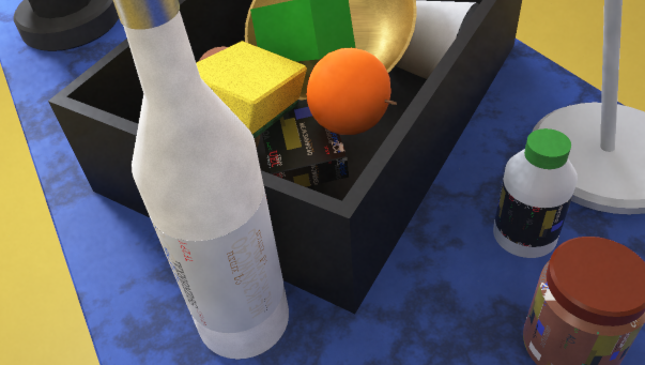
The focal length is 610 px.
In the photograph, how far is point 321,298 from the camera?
0.504 metres

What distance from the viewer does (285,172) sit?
525mm

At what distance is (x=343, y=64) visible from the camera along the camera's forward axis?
1.624 ft

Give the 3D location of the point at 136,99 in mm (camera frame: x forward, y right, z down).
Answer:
(601, -189, -85)

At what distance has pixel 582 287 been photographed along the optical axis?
0.389m

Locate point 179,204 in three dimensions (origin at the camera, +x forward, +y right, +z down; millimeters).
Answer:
(338, -81, 13)

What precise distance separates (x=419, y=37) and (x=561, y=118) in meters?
0.157

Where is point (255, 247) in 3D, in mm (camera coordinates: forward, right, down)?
(391, -44, 42)

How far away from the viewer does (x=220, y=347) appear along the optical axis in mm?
462

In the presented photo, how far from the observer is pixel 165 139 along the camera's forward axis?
321mm

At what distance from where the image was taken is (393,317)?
0.489 meters

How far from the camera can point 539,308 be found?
419mm

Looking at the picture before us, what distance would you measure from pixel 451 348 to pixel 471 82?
25.4 centimetres

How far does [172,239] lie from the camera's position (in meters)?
0.367
